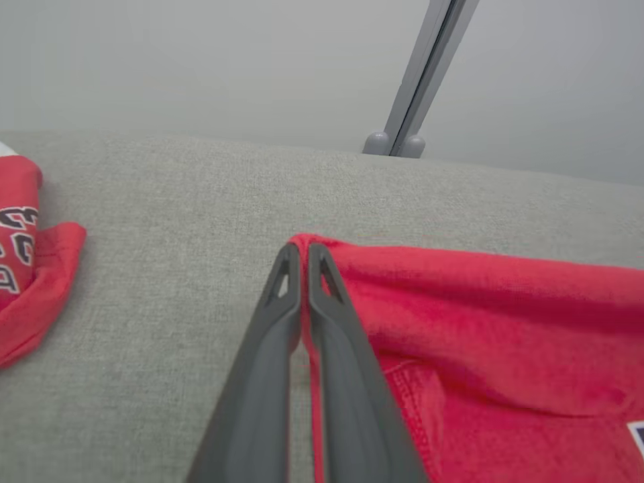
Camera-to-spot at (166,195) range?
Approximately 21 centimeters.
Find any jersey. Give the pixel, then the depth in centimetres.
(523,316), 16 centimeters
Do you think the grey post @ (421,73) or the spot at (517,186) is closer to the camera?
The spot at (517,186).
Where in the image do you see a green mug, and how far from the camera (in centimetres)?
Not in this picture.
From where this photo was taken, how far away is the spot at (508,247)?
Approximately 23 centimeters.
